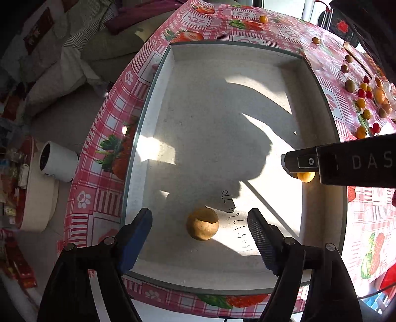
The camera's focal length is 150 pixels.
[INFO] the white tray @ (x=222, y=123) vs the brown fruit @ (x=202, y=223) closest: the brown fruit
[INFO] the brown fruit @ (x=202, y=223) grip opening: 0.027 m
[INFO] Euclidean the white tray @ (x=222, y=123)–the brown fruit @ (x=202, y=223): 0.107 m
